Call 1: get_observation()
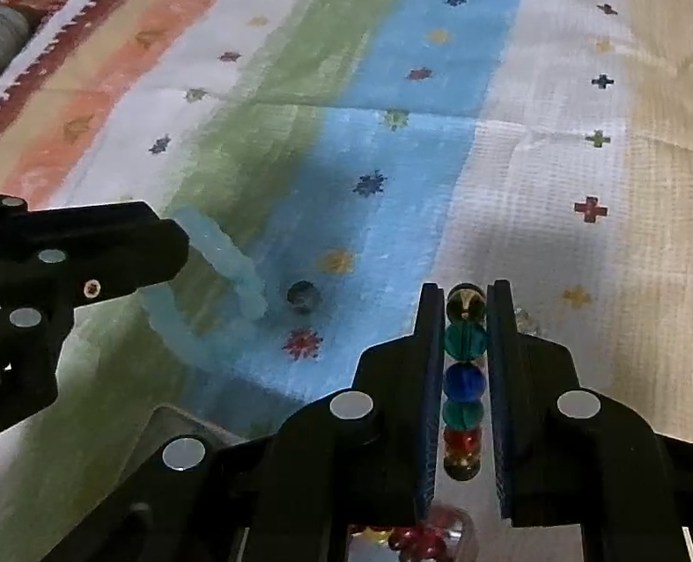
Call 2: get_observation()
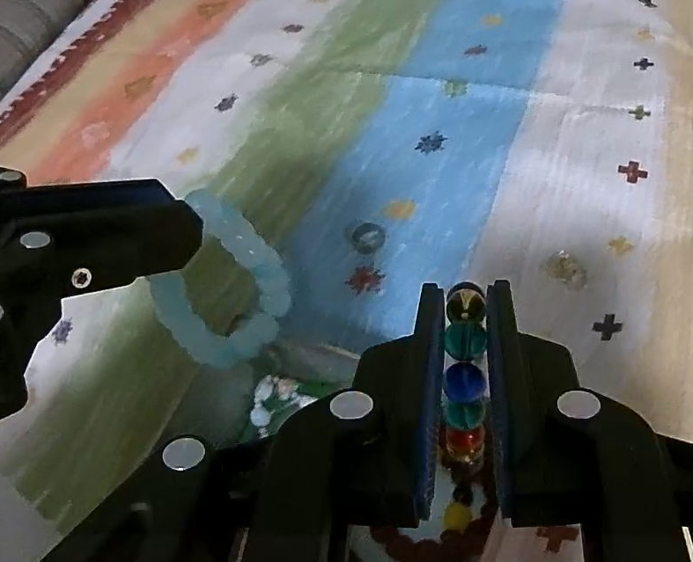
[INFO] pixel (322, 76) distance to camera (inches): 17.2
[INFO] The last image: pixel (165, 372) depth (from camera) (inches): 12.3
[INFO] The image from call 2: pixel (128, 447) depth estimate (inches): 11.3
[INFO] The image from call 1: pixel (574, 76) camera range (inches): 13.9
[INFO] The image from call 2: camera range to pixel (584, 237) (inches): 11.7
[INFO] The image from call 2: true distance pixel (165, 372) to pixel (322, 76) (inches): 10.8
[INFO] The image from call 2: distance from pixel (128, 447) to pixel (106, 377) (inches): 2.0
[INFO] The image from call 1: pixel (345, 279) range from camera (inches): 12.5
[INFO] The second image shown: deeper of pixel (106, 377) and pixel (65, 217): pixel (106, 377)
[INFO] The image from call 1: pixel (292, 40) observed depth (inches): 18.1
